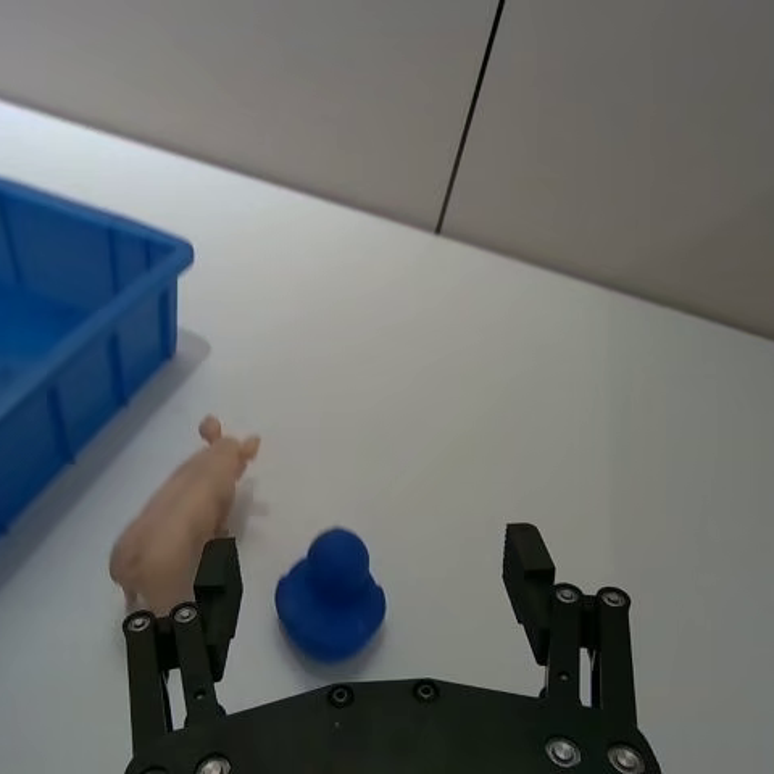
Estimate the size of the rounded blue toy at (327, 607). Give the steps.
Actual size ≈ 4.6 cm
Edges: (296, 644), (369, 558)
Apparent size = √((369 - 296)² + (644 - 558)²) = 113 px
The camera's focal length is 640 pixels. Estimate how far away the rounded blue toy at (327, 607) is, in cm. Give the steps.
Depth = focal length × actual size / apparent size = 640 × 4.6 / 113 = 26.1 cm
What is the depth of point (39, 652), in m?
0.251
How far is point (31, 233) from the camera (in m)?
0.380
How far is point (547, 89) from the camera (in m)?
0.488
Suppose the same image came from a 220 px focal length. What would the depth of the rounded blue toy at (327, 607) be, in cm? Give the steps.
Depth = focal length × actual size / apparent size = 220 × 4.6 / 113 = 9.0 cm
